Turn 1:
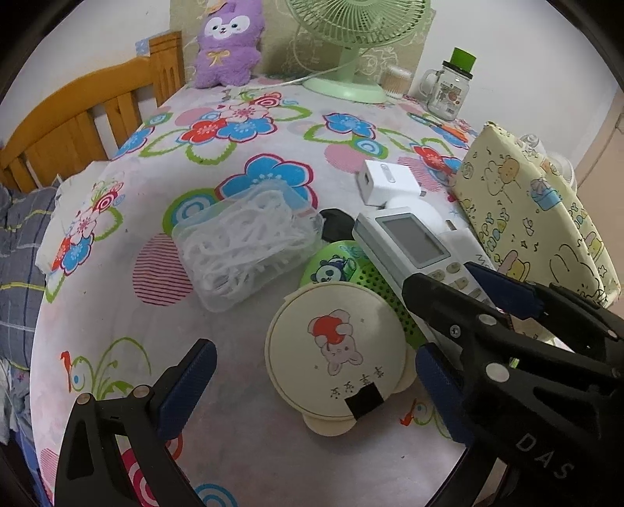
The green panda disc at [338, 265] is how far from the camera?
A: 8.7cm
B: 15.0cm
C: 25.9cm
B
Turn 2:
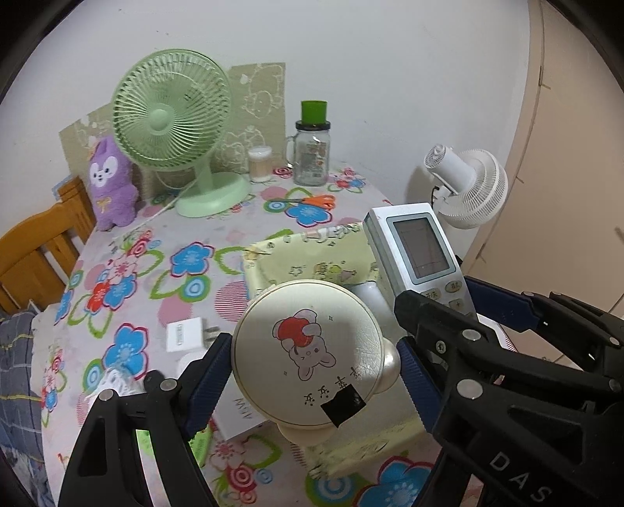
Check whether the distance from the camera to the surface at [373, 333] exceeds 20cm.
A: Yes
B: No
B
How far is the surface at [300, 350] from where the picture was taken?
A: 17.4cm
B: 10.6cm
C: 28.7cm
B
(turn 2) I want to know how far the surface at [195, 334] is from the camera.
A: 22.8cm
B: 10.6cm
A
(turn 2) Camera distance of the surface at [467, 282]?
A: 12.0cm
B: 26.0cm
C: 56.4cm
A
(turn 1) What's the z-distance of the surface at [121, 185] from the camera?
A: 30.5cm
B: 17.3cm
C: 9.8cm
B
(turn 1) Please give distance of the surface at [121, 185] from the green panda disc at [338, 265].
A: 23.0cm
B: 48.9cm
A
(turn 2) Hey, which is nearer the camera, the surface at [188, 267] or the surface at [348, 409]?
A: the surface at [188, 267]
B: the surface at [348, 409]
B
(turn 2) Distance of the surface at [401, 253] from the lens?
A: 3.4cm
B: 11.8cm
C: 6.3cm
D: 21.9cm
B
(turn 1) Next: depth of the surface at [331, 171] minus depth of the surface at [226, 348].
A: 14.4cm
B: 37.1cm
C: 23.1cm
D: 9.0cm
D
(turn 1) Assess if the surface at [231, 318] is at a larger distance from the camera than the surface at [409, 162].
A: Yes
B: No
B
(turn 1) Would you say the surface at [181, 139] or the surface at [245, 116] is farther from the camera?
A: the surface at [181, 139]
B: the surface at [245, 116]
B
